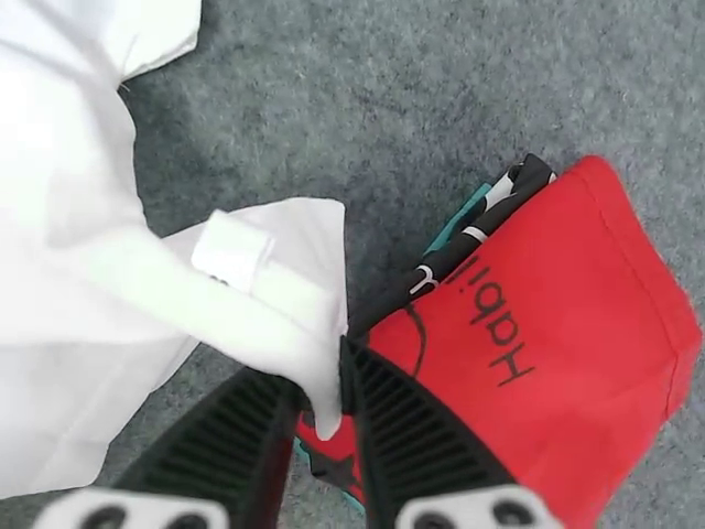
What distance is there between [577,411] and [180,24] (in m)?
0.221

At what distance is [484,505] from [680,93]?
0.996ft

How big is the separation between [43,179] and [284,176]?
0.298 ft

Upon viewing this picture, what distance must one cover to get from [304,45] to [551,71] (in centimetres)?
12.9

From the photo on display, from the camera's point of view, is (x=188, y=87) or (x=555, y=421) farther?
(x=555, y=421)

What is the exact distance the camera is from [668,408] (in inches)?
9.09

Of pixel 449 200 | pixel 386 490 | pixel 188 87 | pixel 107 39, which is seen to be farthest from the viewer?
pixel 449 200

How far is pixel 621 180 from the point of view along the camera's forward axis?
285 mm

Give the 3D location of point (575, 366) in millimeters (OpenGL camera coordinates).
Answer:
(89, -43, -209)

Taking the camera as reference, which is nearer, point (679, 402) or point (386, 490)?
point (386, 490)

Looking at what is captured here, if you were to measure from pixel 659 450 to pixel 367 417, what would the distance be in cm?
33.0

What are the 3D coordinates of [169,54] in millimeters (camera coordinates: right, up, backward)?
(-71, 77, -182)

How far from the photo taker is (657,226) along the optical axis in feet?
0.993

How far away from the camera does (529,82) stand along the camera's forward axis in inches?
9.77

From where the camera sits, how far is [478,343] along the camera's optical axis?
0.657ft

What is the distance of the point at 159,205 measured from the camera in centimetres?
19.6

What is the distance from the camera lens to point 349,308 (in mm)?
234

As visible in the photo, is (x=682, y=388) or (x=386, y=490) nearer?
(x=386, y=490)

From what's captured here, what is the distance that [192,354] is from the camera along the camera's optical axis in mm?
212

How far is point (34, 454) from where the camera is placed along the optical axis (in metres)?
0.172

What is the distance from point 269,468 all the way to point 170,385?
0.137 m

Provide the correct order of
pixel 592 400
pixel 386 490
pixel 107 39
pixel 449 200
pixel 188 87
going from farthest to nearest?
1. pixel 449 200
2. pixel 592 400
3. pixel 188 87
4. pixel 107 39
5. pixel 386 490

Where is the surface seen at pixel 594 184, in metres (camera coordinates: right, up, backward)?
(0.091, 0.032, -0.197)
